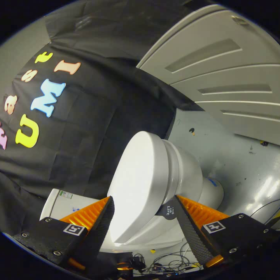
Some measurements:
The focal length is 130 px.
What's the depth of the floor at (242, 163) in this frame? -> Approx. 45.5 centimeters.
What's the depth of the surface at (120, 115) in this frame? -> Approx. 119.1 centimeters.
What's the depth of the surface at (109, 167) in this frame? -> Approx. 118.6 centimeters.
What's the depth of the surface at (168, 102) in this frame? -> Approx. 127.3 centimeters.
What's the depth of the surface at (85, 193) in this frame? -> Approx. 108.4 centimeters.
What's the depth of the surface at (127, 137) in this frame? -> Approx. 123.7 centimeters.
